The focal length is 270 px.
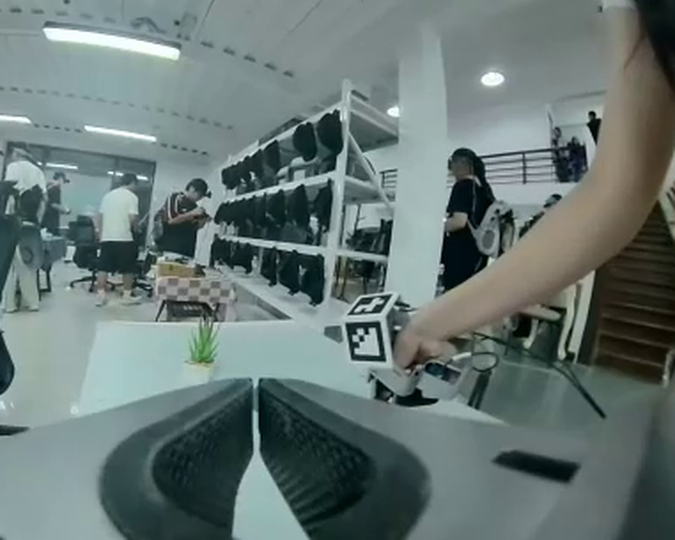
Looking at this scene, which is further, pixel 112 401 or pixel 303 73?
pixel 303 73

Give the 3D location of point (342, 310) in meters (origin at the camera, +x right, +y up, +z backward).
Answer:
(0.041, -0.284, -1.907)

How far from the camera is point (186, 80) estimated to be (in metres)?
2.497

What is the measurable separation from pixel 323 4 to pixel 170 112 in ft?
10.067

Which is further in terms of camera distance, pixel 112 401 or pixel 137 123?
pixel 137 123

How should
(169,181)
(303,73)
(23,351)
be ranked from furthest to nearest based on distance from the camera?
(169,181) → (303,73) → (23,351)

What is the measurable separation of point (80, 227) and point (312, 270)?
3727 mm

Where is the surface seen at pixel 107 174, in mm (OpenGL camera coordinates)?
(-4132, 1766, -3485)

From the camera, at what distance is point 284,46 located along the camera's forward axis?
6.904 feet

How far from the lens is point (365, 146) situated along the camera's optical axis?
2065 millimetres

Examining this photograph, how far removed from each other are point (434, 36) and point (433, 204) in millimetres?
1306

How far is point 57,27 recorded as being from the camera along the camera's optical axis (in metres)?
0.795

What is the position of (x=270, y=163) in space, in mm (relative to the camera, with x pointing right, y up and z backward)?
(-501, 846, -1966)

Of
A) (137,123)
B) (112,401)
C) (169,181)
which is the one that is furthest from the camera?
(169,181)

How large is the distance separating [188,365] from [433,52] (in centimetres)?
231.2

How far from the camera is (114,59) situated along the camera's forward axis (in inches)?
69.68

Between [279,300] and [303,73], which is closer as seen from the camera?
[279,300]

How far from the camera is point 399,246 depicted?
68.53 inches

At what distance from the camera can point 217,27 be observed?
1.705 meters

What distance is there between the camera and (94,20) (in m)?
1.147

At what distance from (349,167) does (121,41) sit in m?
2.146

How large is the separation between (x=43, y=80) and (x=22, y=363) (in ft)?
12.476

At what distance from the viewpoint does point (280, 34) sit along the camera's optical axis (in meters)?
1.921
